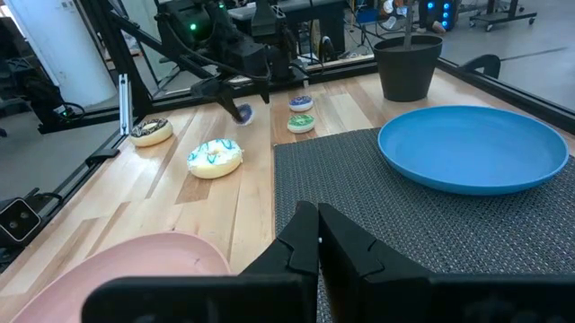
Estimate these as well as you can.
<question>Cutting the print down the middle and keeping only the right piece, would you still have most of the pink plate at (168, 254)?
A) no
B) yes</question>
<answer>A)</answer>
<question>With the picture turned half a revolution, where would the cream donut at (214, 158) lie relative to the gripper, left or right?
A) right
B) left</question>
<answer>A)</answer>
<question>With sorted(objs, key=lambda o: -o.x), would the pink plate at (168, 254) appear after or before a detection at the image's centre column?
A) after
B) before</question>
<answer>A)</answer>
